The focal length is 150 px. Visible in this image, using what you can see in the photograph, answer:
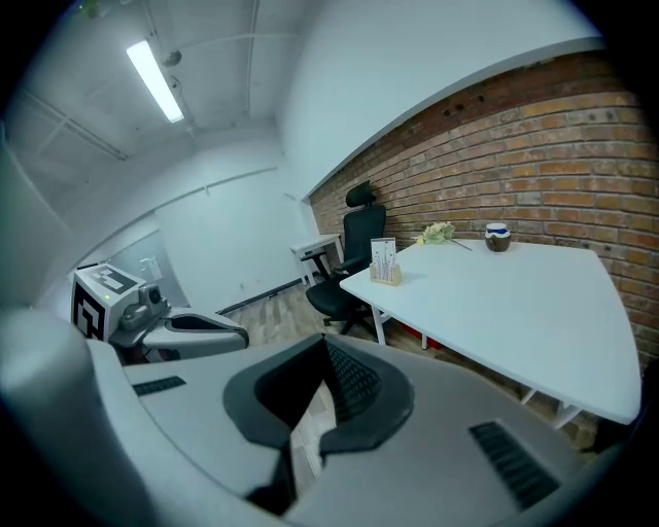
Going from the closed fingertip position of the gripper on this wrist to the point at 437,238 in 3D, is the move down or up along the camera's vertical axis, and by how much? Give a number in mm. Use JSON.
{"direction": "up", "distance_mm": 159}

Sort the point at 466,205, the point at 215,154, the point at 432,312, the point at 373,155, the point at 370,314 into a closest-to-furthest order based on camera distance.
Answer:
the point at 432,312, the point at 466,205, the point at 373,155, the point at 370,314, the point at 215,154

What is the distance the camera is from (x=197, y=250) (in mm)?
2115

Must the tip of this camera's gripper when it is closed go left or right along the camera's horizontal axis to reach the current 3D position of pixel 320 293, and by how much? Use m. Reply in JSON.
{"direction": "left", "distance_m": 0.057}

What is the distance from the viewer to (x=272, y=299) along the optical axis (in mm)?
2522

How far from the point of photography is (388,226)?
1.204m

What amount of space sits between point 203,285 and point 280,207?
6.252 ft

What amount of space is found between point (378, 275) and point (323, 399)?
3.017 feet

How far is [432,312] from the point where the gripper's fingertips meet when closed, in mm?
305

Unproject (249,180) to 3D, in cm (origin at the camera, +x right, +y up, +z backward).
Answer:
(-134.0, 135.8, -230.1)

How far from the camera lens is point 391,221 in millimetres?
1151

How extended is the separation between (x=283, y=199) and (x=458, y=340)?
2.839 m

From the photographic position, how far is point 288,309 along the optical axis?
204.7cm

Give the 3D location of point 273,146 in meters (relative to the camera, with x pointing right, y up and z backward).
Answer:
(-1.001, 2.061, -2.352)

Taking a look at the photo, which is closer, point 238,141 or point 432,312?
point 432,312

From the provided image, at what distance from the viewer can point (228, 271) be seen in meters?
2.353

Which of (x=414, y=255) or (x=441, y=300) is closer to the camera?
(x=441, y=300)

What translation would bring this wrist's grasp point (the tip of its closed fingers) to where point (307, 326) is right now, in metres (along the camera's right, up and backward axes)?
(-0.222, -0.650, -1.463)

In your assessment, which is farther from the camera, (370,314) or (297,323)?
(297,323)

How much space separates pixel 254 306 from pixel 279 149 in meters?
2.799

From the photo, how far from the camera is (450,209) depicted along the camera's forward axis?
2.308ft

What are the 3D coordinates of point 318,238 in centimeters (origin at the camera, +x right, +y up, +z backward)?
(-15.3, 33.8, -231.4)

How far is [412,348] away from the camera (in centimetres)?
95.0

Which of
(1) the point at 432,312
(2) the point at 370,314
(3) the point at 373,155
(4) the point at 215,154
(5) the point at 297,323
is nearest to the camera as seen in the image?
(1) the point at 432,312

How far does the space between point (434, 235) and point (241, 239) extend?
2617 mm

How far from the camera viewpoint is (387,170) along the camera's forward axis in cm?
98.7

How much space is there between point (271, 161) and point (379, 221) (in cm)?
241.6
